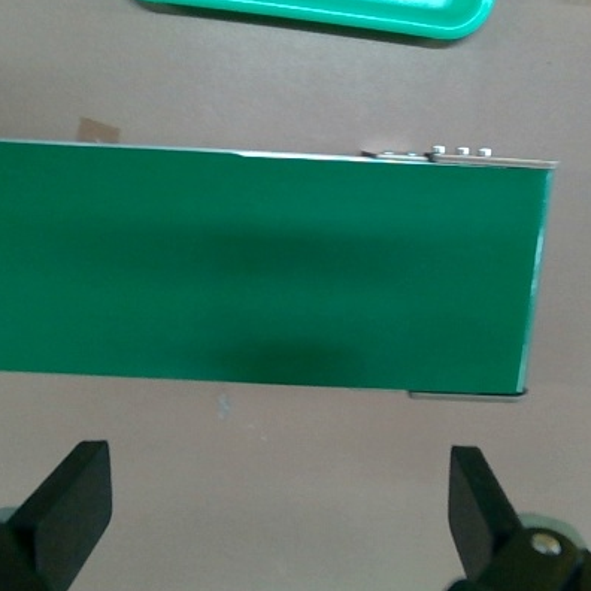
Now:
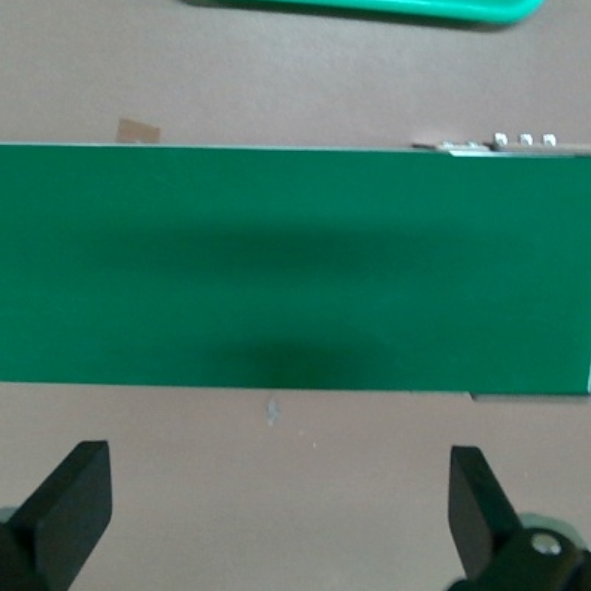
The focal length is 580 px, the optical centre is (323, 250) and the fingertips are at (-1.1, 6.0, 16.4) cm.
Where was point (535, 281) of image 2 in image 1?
[469, 285]
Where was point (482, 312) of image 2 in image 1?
[421, 314]
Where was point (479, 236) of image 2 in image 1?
[419, 241]
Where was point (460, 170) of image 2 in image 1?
[405, 179]
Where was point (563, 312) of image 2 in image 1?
[494, 316]
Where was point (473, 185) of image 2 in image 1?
[418, 193]
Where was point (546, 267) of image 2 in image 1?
[480, 273]
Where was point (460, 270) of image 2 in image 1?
[401, 274]
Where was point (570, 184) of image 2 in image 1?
[504, 194]
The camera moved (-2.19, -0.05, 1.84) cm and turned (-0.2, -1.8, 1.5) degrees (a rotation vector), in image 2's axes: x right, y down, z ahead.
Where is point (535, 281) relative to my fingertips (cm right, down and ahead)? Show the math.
Match in image 1: (469, 285)
Lens distortion: small
Without the rotation = (469, 285) rotated by (0.2, 1.8, -1.5) degrees = (489, 279)
Parallax in x = 489 − 535 = -46 px
Pixels from centre = 489 − 323 = 166 px
Depth = (focal length × move right − pixels from centre × move ahead) / parallax = (580 × (-2.19) − 166 × 1.84) / (-46) = (-1270.2 − 305.44) / (-46) = -1575.64 / (-46) = 34.3 cm
Right of the camera = (x − centre x) × depth / focal length = (535 − 323) × 34.3 / 580 = 12.5 cm
Down from the camera = (y − centre y) × depth / focal length = (281 − 250) × 34.3 / 580 = 1.8 cm
From the fingertips = (right, down, depth) − fingertips = (12.5, 1.8, 34.3) − (-1.1, 6.0, 16.4) = (13.6, -4.2, 17.9) cm
If I closed now, would that point be between the fingertips? no
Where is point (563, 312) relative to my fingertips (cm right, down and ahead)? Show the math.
Match in image 1: (494, 316)
Lens distortion: small
Without the rotation = (494, 316) rotated by (0.2, 1.8, -1.5) degrees = (516, 310)
Parallax in x = 516 − 563 = -47 px
Pixels from centre = 516 − 323 = 193 px
Depth = (focal length × move right − pixels from centre × move ahead) / parallax = (580 × (-2.19) − 193 × 1.84) / (-47) = (-1270.2 − 355.12) / (-47) = -1625.32 / (-47) = 34.6 cm
Right of the camera = (x − centre x) × depth / focal length = (563 − 323) × 34.6 / 580 = 14.3 cm
Down from the camera = (y − centre y) × depth / focal length = (312 − 250) × 34.6 / 580 = 3.7 cm
From the fingertips = (right, down, depth) − fingertips = (14.3, 3.7, 34.6) − (-1.1, 6.0, 16.4) = (15.4, -2.3, 18.2) cm
If I closed now, would that point be between the fingertips? no
